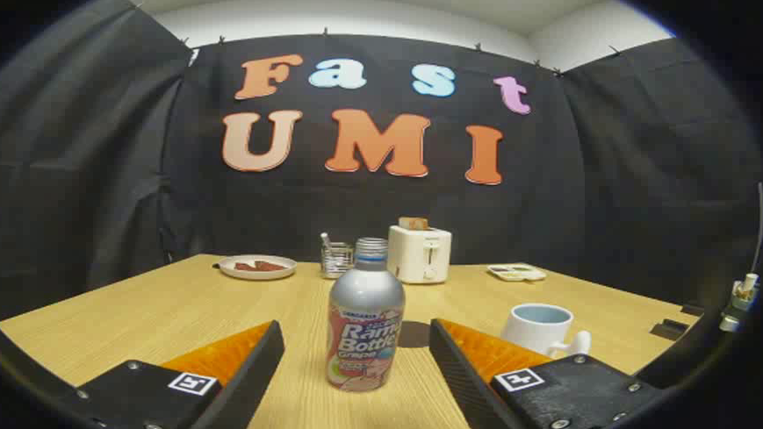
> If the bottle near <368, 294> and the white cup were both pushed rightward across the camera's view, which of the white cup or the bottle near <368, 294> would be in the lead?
the white cup
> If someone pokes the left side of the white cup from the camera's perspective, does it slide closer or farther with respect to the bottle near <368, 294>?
farther
